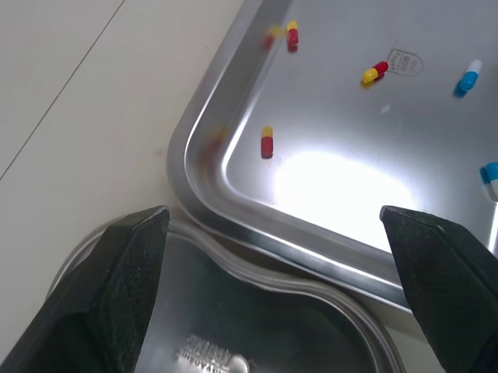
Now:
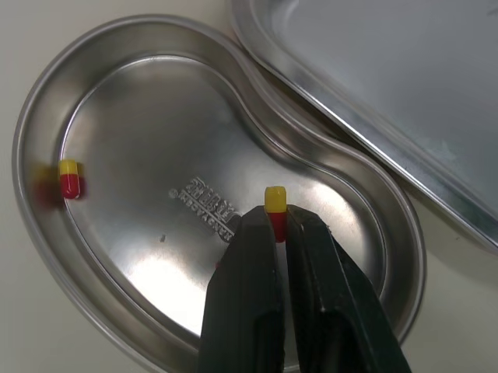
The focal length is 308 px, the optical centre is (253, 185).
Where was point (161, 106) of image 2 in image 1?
hidden
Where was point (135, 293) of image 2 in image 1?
out of view
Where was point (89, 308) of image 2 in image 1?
out of view
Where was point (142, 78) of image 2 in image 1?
hidden
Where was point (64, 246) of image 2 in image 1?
out of view
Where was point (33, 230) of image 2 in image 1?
out of view
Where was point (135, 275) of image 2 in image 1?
out of view
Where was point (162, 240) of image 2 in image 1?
out of view
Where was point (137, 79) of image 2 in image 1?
hidden
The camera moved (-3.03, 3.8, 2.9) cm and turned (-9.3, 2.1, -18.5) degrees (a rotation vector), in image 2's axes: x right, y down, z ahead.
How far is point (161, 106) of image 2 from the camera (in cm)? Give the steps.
Same point in image 1: hidden, so can't triangulate
Depth by eye ≈ 15.0 cm
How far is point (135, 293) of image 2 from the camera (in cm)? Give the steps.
Same point in image 1: out of view, so can't triangulate
Depth by eye ≈ 13.2 cm
